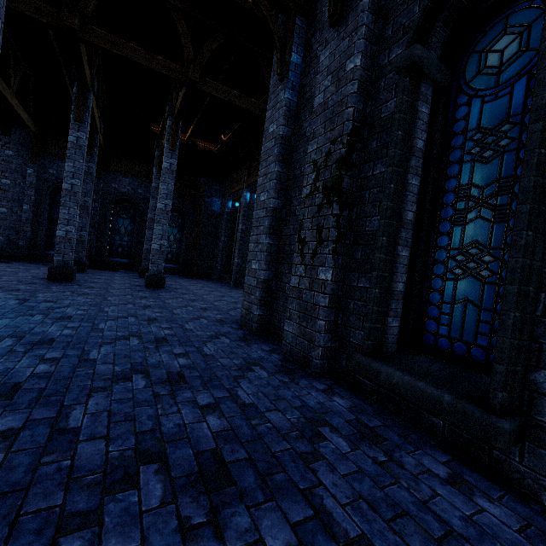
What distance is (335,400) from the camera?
3.16 metres

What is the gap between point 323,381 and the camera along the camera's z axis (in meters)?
3.67

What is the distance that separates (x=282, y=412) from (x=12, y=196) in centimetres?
1897

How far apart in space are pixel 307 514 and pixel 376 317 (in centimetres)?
201

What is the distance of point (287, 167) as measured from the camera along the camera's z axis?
18.6 feet

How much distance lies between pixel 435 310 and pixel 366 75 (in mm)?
3311

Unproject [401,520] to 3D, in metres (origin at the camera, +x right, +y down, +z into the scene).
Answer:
(0.78, 1.52, 1.67)

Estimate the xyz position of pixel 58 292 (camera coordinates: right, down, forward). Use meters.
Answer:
(-5.86, 0.52, 7.46)

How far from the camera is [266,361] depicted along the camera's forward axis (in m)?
4.17

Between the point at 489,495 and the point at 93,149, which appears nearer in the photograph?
the point at 489,495

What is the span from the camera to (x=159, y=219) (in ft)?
35.6

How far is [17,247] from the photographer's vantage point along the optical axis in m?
14.7

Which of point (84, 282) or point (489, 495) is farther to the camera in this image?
point (84, 282)

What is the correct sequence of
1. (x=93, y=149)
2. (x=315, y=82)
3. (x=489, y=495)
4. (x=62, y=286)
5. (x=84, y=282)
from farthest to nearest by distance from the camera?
(x=93, y=149)
(x=84, y=282)
(x=62, y=286)
(x=315, y=82)
(x=489, y=495)

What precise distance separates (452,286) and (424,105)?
6.84 feet

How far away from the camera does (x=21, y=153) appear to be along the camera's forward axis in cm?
1449

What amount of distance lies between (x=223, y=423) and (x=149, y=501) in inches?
35.0

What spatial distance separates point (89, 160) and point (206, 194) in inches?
295

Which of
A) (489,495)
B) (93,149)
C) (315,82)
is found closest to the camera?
(489,495)

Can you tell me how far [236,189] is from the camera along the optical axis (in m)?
17.0

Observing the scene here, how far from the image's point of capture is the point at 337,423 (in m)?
2.67

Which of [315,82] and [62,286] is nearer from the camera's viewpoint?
[315,82]

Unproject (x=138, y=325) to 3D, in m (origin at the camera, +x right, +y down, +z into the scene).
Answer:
(-2.57, 1.00, 5.22)
